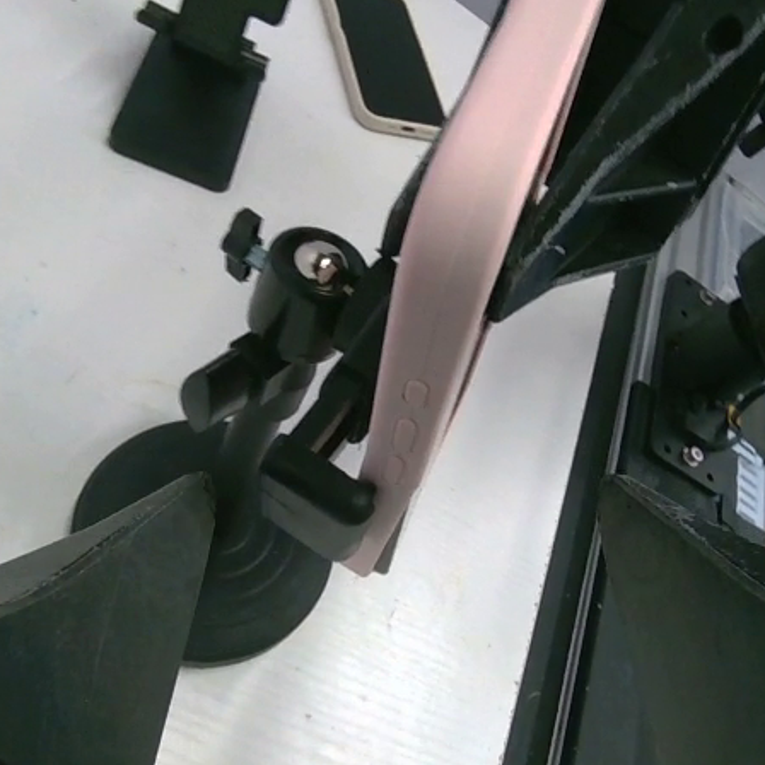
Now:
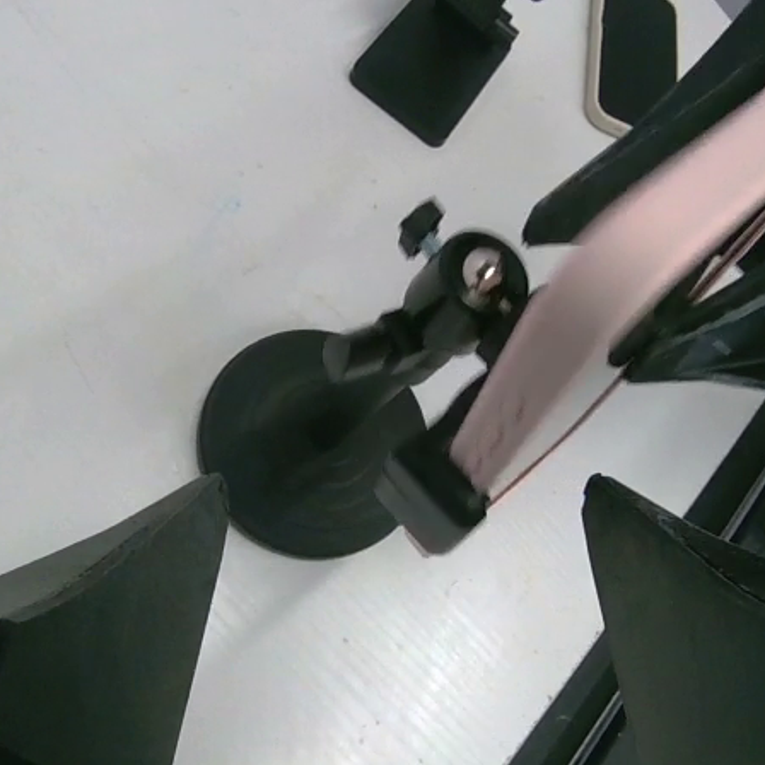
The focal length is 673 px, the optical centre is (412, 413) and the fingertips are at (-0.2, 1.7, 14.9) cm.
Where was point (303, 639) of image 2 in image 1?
[265, 734]
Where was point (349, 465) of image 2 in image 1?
[251, 543]
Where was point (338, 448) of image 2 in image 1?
[233, 532]
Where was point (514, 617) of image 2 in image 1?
[458, 621]
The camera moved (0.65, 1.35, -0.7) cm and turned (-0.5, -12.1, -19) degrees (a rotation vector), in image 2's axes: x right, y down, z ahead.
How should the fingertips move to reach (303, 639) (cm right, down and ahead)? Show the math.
In image 1: (265, 734)
Lens distortion: small
With the camera's turn undone = (265, 734) rotated by (0.5, 12.1, 19) degrees = (316, 675)
Disparity in y = 675 - 639 = 36 px
Pixels from centre = 675 - 413 = 262 px
Depth = (focal length * move down - pixels from centre * move ahead) / disparity = (673 * 1.35 - 262 * (-0.7)) / 36 = (908.55 - (-183.4)) / 36 = 1091.95 / 36 = 30.3 cm
Right of the camera = (x - centre x) * depth / focal length = (303 - 412) * 30.3 / 673 = -4.9 cm
Down from the camera = (y - centre y) * depth / focal length = (639 - 413) * 30.3 / 673 = 10.2 cm
From the fingertips = (right, down, depth) - fingertips = (-4.9, 10.2, 30.3) - (-0.2, 1.7, 14.9) = (-4.7, 8.5, 15.4) cm
Would the fingertips close on that exact spot? no
